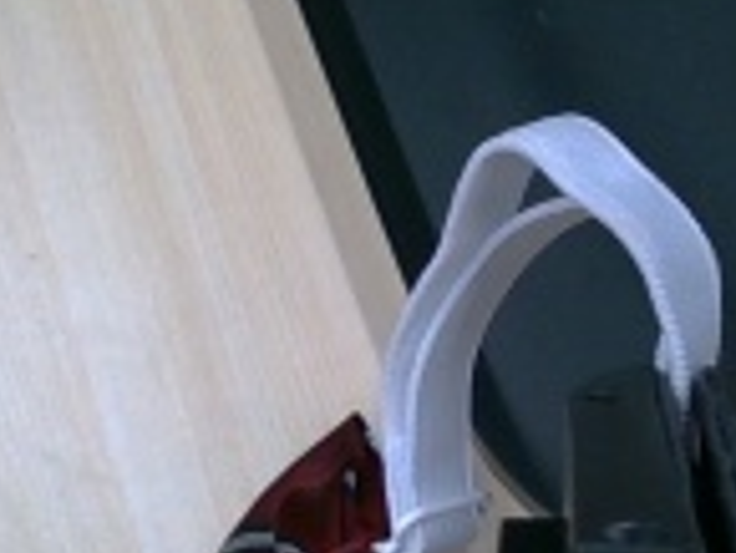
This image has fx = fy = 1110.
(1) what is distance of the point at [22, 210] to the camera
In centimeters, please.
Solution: 29.7 centimeters
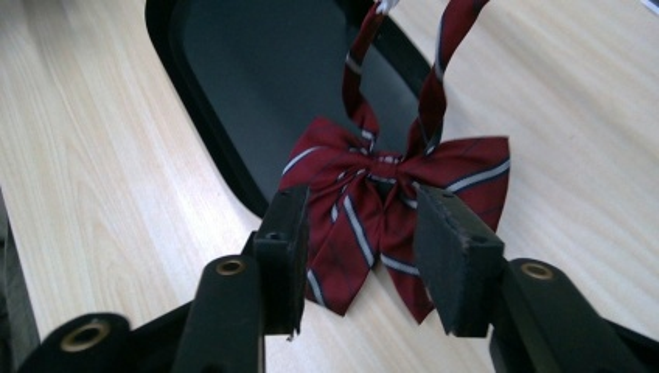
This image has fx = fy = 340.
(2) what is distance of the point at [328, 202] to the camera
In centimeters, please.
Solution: 20.0 centimeters
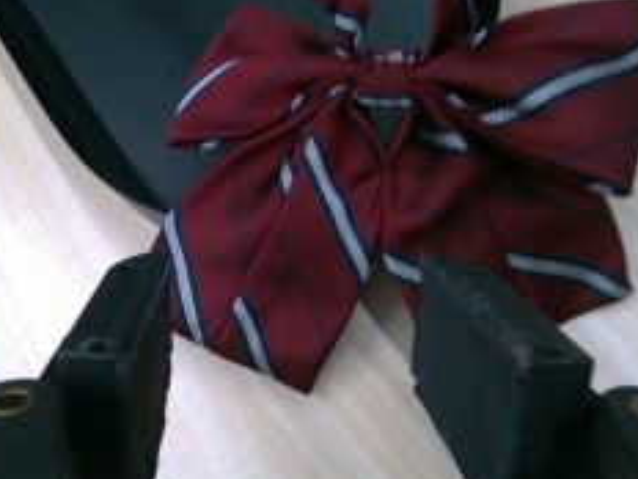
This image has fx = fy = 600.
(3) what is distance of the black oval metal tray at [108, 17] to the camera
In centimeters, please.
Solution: 23.2 centimeters
